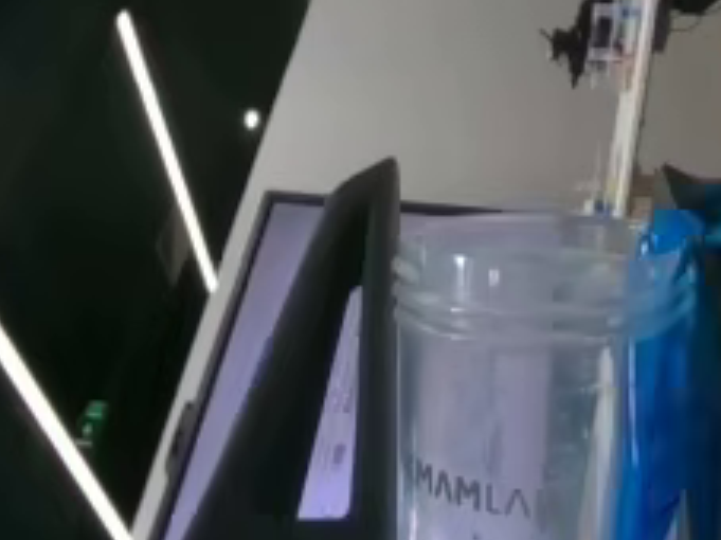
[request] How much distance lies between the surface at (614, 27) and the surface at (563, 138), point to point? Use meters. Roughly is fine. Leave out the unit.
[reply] 1.2
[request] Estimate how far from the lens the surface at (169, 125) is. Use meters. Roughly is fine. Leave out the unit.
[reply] 5.8
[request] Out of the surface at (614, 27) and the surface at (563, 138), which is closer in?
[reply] surface at (614, 27)
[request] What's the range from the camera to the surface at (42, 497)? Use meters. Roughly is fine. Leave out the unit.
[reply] 4.9
